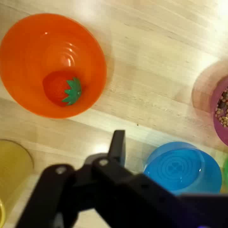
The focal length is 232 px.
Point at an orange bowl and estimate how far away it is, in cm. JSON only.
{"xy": [51, 66], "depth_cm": 30.6}
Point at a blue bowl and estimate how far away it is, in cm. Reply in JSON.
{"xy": [175, 168], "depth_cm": 37.2}
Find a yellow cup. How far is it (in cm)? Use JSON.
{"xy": [4, 169], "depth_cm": 28.3}
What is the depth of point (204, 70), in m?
0.328
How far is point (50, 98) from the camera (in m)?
0.283
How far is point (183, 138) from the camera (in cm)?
36.0
